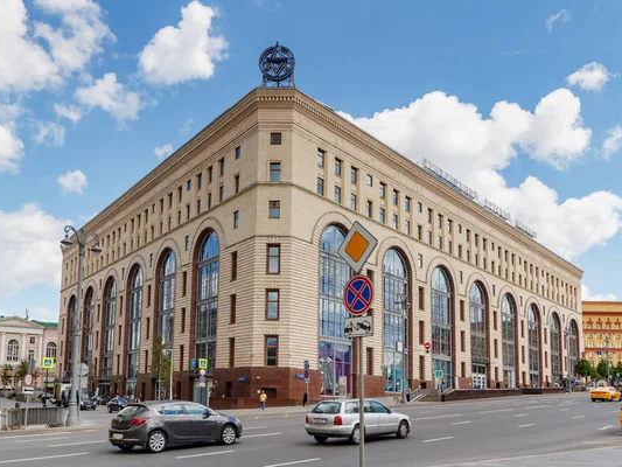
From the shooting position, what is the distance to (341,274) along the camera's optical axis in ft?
194

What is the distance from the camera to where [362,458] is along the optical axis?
33.5 ft

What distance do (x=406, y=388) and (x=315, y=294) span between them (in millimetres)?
14165

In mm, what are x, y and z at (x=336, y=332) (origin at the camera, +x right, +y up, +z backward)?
(2099, -8053, -57293)

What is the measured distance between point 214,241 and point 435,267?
25.3 metres

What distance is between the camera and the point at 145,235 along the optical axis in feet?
252

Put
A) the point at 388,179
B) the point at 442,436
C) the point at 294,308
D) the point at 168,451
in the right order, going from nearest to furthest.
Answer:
the point at 168,451, the point at 442,436, the point at 294,308, the point at 388,179

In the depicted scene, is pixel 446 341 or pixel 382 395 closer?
pixel 382 395

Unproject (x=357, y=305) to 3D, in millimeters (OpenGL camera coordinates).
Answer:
(732, -1124, -10985)

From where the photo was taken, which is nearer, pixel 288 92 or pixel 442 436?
pixel 442 436

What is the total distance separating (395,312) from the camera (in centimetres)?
6617

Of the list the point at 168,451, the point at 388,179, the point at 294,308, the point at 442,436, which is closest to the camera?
the point at 168,451

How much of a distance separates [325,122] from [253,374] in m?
21.6

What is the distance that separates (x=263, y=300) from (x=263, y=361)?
4.46m

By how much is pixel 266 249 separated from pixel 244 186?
618 centimetres

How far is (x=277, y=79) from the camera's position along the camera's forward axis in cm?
5882

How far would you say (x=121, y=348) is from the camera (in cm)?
7817

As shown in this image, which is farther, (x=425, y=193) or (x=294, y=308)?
(x=425, y=193)

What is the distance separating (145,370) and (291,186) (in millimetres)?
28316

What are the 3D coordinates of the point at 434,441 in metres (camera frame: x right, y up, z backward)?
(4.08, -6.87, -23.11)

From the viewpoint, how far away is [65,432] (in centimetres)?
2869

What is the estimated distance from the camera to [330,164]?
193 ft

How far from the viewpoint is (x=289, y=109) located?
55365mm
